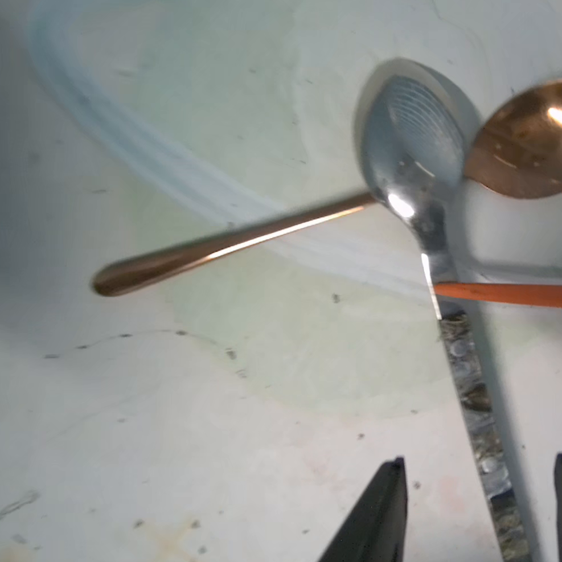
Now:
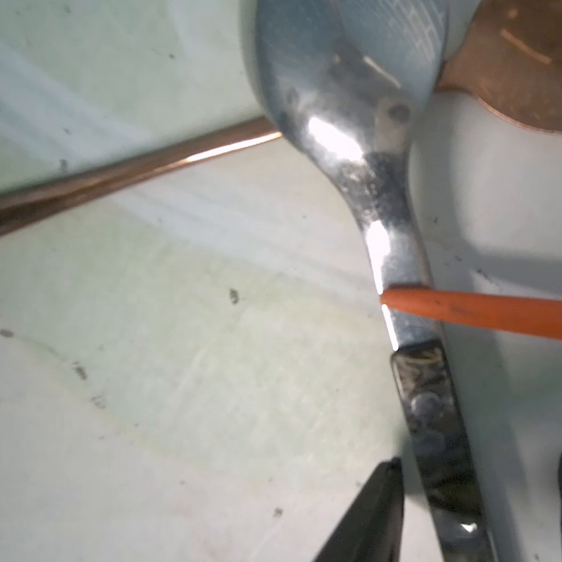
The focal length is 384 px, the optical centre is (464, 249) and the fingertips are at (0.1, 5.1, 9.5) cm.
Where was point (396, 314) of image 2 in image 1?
[440, 297]
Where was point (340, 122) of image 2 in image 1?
[411, 198]
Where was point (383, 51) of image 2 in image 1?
[427, 159]
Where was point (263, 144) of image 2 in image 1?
[359, 211]
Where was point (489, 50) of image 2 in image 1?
[483, 160]
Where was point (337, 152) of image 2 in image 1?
[406, 210]
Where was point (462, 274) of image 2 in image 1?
[472, 276]
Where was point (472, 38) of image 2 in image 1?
[473, 153]
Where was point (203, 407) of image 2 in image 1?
[312, 371]
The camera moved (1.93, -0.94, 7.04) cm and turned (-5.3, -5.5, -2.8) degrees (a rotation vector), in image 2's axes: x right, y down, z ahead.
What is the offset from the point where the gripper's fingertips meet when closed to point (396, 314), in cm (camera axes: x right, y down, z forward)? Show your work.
In image 1: (440, 297)
Lens distortion: small
With the camera's turn undone = (440, 297) rotated by (5.3, 5.5, 2.8) degrees = (476, 261)
Disparity in x = 476 − 396 = 80 px
Pixels from centre = 476 − 464 = 12 px
Depth = (focal length × move right − pixels from centre × move ahead) ÷ disparity = (384 × 1.93 − 12 × 7.04) ÷ 80 = (741.12 − 84.48) ÷ 80 = 656.64 ÷ 80 = 8.2 cm
Right of the camera = (x − centre x) × depth ÷ focal length = (396 − 464) × 8.2 ÷ 384 = -1.5 cm
Down from the camera = (y − centre y) × depth ÷ focal length = (314 − 249) × 8.2 ÷ 384 = 1.4 cm
From the fingertips = (right, down, depth) − fingertips = (-1.5, 1.4, 8.2) − (0.1, 5.1, 9.5) = (-1.6, -3.7, -1.3) cm
Would closing now pinch that exact spot? no
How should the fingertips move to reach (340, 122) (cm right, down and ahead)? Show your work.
In image 1: (411, 198)
Lens distortion: small
With the camera's turn undone = (411, 198) rotated by (5.3, 5.5, 2.8) degrees = (451, 160)
Disparity in x = 451 − 340 = 111 px
Pixels from centre = 451 − 464 = -13 px
Depth = (focal length × move right − pixels from centre × move ahead) ÷ disparity = (384 × 1.93 − (-13) × 7.04) ÷ 111 = (741.12 − (-91.52)) ÷ 111 = 832.64 ÷ 111 = 7.5 cm
Right of the camera ≈ -2.4 cm
Down from the camera ≈ -2.3 cm
From the fingertips = (right, down, depth) − fingertips = (-2.4, -2.3, 7.5) − (0.1, 5.1, 9.5) = (-2.5, -7.4, -2.0) cm
Would closing now pinch that exact spot? no
